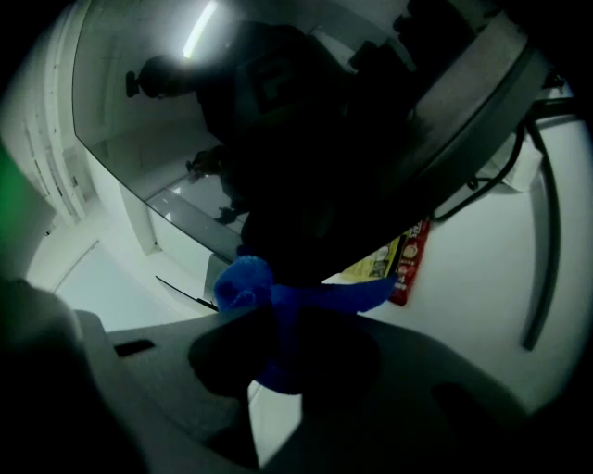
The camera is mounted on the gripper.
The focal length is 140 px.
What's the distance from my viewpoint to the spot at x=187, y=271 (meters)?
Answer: 1.185
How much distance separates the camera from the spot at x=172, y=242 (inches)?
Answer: 36.6
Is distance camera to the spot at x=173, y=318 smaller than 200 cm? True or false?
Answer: true
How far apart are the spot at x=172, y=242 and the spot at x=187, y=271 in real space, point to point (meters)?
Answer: 0.405
